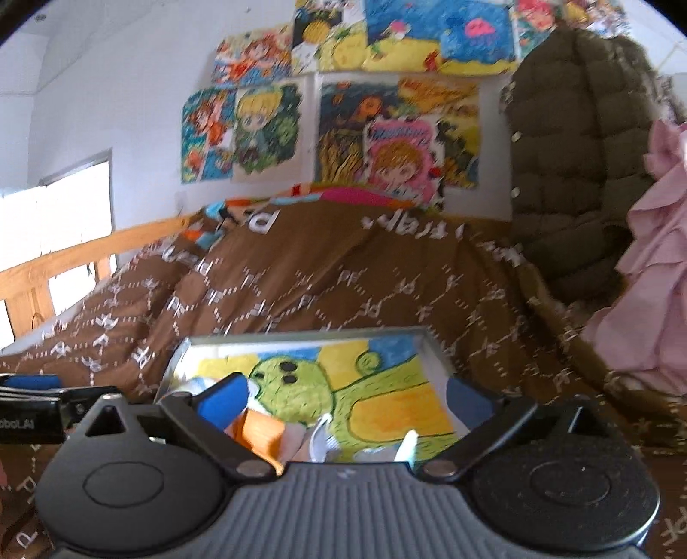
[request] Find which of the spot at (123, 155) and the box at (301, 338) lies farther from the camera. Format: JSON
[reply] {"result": "spot at (123, 155)"}
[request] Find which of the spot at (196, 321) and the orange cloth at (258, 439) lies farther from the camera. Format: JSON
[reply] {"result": "spot at (196, 321)"}
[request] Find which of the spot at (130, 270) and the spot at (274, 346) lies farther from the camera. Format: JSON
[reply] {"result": "spot at (130, 270)"}
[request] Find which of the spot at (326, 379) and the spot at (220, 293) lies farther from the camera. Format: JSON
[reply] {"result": "spot at (220, 293)"}
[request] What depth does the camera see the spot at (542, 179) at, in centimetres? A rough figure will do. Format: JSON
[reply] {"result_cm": 57}
